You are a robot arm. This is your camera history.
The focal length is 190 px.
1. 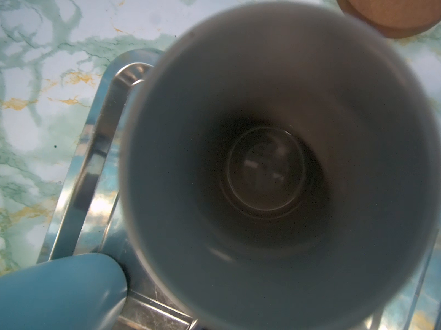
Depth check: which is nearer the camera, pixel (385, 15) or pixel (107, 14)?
pixel (385, 15)
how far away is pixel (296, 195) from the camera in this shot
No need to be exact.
137 mm
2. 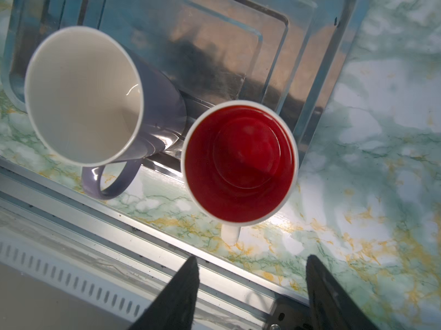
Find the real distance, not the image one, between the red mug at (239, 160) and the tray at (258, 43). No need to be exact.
119 mm
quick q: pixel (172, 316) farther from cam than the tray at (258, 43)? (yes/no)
no
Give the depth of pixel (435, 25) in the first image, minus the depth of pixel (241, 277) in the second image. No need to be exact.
-113 mm
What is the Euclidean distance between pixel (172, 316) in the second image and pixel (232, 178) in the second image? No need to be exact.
153 mm
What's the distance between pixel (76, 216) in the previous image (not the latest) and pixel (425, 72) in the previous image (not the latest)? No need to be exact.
325 mm
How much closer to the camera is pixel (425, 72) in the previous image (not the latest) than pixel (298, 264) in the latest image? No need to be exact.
88 mm
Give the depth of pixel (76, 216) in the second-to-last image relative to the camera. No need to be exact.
191 mm
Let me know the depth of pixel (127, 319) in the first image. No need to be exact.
184 mm
